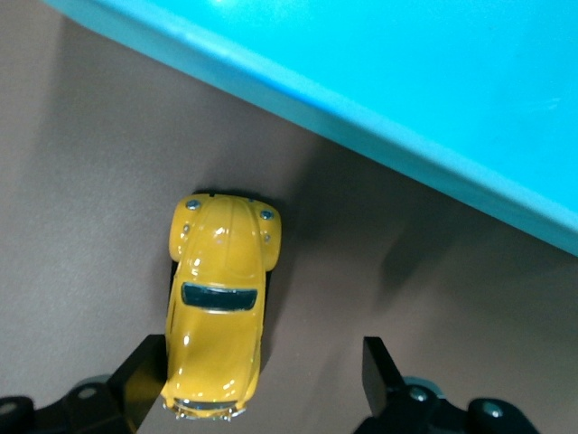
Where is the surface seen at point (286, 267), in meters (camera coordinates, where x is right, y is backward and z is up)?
(-0.002, -0.176, -0.024)

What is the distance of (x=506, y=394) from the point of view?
0.688 feet

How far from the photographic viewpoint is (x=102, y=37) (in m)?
0.145

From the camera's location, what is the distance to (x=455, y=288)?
19.2 cm

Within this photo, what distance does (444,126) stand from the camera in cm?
17.4

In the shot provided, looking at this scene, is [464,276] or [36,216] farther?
[464,276]

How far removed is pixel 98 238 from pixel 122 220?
0.014 m

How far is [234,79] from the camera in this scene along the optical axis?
123 millimetres

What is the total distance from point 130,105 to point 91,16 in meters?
0.038

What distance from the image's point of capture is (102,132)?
0.152 meters

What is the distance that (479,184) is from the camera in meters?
0.126

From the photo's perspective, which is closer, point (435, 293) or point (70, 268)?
point (70, 268)

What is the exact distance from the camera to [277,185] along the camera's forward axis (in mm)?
168

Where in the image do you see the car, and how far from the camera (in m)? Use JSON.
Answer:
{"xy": [220, 303], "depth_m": 0.141}

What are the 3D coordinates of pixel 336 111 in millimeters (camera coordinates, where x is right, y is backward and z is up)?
(15, -114, 35)

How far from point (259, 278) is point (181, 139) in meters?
0.072

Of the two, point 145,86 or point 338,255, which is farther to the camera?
point 338,255

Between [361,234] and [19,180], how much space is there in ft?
0.520
